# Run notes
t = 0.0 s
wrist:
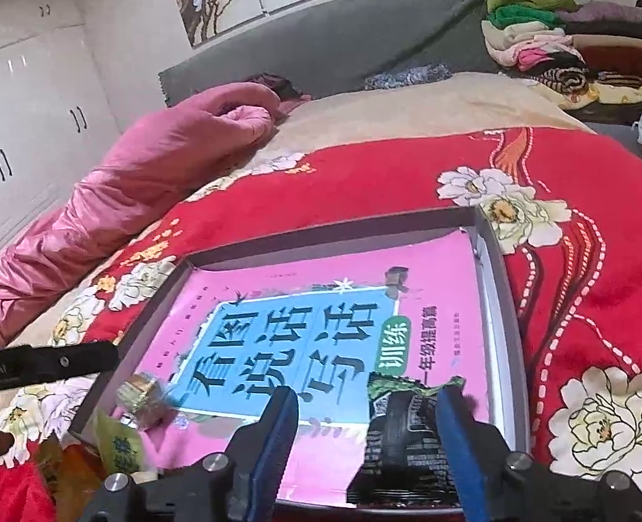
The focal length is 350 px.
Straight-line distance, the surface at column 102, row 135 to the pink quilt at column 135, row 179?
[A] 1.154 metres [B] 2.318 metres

[B] 2.318 metres

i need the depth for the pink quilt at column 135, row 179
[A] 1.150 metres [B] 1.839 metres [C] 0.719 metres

[C] 0.719 metres

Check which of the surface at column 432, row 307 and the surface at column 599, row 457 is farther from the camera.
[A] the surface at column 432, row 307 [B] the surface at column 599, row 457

[A] the surface at column 432, row 307

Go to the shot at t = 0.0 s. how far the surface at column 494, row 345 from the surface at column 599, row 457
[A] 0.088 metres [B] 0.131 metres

[A] 0.088 metres

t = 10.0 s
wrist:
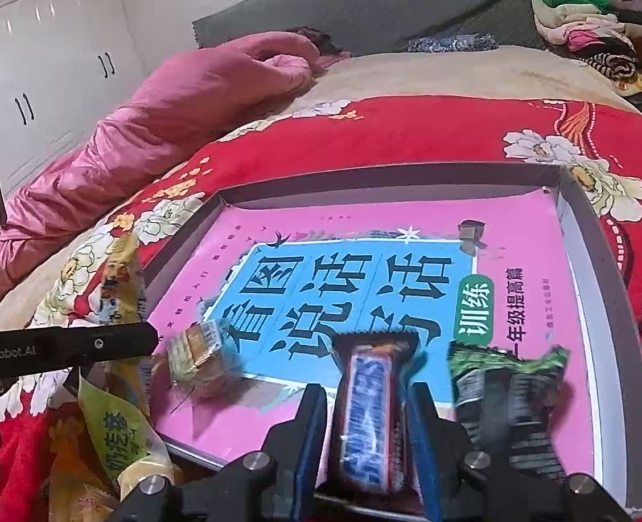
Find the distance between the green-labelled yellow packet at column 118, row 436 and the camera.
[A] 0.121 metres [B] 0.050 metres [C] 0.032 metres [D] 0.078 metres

[A] 0.121 metres

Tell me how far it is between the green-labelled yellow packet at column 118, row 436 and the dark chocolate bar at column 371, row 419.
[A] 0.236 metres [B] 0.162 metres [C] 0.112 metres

[C] 0.112 metres

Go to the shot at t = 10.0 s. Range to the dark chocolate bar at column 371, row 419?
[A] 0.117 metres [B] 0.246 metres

[A] 0.117 metres

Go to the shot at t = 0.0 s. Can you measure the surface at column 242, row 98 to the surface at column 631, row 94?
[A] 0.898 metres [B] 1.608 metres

[B] 1.608 metres

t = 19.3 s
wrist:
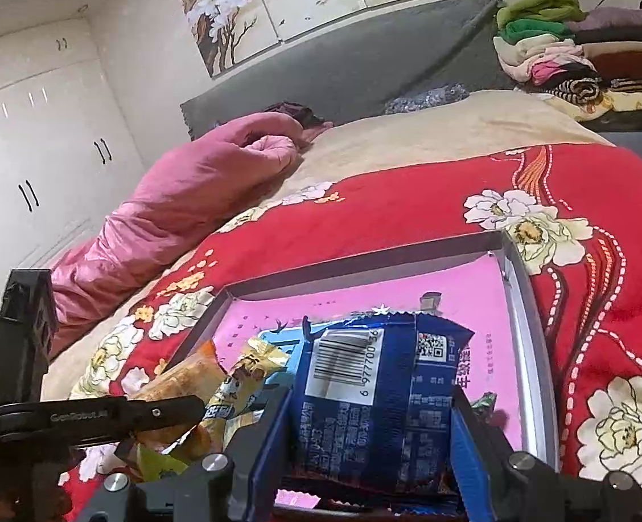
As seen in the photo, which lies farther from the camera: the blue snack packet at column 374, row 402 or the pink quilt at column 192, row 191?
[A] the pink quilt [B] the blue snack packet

[A] the pink quilt

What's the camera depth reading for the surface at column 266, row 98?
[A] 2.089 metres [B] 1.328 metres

[A] 2.089 metres

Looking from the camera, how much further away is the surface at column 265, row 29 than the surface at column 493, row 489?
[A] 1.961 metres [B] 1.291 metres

[A] 1.961 metres

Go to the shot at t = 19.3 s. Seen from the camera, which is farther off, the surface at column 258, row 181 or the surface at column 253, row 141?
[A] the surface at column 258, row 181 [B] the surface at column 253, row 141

[B] the surface at column 253, row 141

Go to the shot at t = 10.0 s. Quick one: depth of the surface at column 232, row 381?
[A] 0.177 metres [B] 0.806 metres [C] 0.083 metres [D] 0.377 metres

[A] 0.177 metres

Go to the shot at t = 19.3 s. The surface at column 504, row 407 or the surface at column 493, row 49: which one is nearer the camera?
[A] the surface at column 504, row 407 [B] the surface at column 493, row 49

[A] the surface at column 504, row 407

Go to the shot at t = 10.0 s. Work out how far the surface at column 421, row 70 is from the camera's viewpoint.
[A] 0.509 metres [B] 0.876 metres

[B] 0.876 metres

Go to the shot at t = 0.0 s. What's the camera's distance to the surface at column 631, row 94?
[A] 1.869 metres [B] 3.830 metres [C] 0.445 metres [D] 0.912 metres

[D] 0.912 metres

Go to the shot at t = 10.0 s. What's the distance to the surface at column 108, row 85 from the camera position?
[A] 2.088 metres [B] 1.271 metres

[A] 2.088 metres

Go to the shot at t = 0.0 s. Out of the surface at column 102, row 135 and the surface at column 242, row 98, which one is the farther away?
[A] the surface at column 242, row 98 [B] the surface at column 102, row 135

[B] the surface at column 102, row 135

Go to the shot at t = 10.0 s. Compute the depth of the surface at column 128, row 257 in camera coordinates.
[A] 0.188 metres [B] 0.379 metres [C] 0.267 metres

[A] 0.188 metres

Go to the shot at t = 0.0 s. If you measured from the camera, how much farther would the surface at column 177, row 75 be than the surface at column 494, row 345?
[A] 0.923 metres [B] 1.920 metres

[B] 1.920 metres

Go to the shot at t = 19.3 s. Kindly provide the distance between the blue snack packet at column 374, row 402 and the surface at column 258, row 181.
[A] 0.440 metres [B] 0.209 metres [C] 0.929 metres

[C] 0.929 metres

